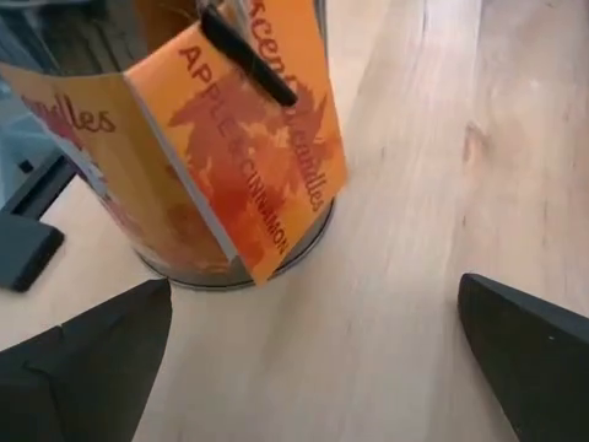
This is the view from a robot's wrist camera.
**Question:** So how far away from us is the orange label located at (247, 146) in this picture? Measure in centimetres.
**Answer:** 7cm

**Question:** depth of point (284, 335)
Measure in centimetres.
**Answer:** 11cm

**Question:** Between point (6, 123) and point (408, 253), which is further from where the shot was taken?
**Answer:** point (6, 123)

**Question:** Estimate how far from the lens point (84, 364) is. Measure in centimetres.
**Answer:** 7cm

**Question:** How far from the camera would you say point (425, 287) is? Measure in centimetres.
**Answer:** 12cm

